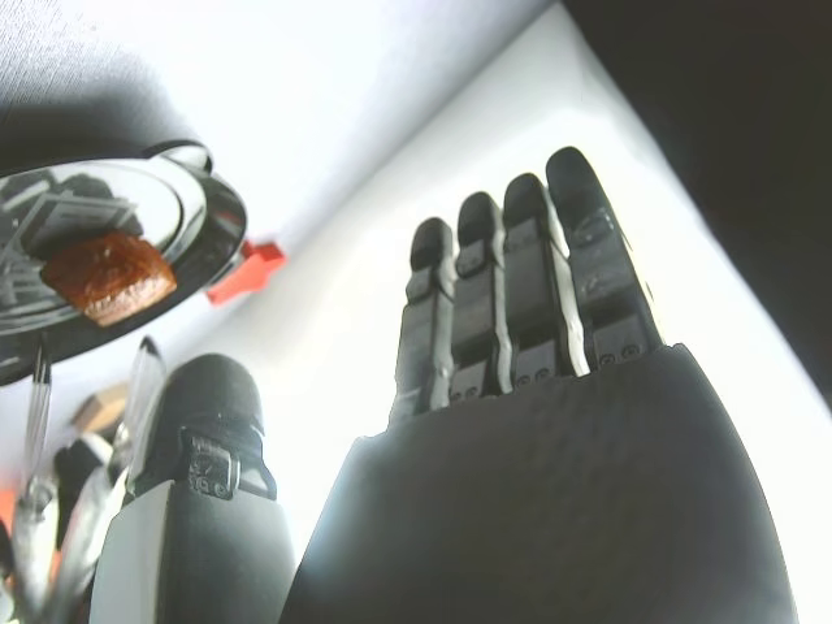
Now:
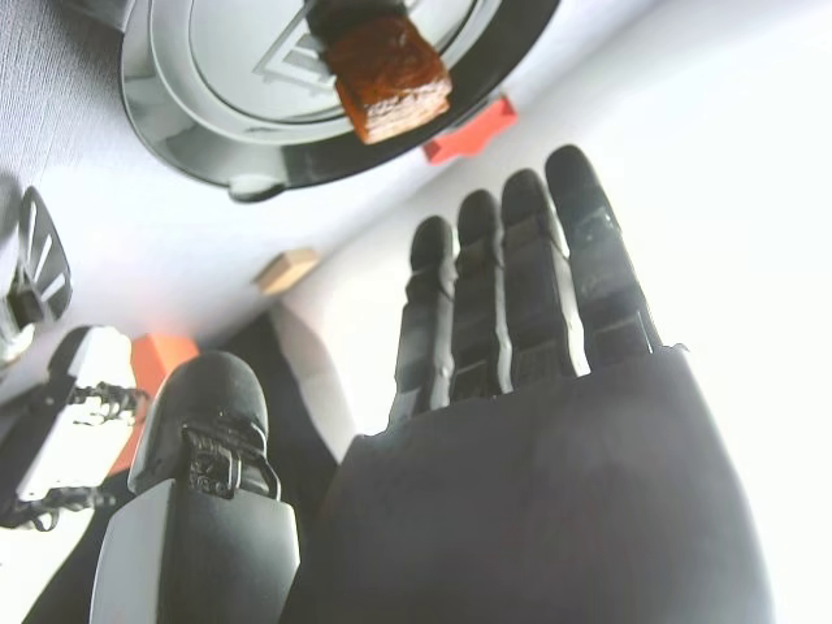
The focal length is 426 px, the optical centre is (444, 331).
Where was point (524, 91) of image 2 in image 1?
[291, 236]
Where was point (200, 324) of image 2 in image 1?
[22, 472]
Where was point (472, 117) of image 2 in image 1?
[231, 271]
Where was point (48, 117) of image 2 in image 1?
out of view
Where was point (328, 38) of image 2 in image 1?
[45, 257]
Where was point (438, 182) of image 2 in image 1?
[246, 307]
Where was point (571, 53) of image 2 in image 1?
[320, 207]
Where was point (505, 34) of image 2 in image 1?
[219, 223]
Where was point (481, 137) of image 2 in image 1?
[256, 278]
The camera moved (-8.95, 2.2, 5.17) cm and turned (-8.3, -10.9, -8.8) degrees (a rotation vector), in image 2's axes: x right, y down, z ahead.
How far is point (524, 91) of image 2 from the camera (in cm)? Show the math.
Same point in image 1: (291, 236)
Lens distortion: small
Corrected for the turn = (291, 236) rotated by (8.3, 10.9, 8.8) degrees = (393, 158)
Disparity in x = 393 - 524 = -131 px
Pixels from centre = 393 - 444 = -51 px
Depth = (focal length * move right - pixels from centre * move ahead) / disparity = (426 * (-8.95) - (-51) * 5.17) / (-131) = (-3812.7 - (-263.67)) / (-131) = -3549.03 / (-131) = 27.1 cm
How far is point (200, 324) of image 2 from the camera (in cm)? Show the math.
Same point in image 1: (22, 472)
Lens distortion: too large to triangulate
Depth ≈ 43.9 cm
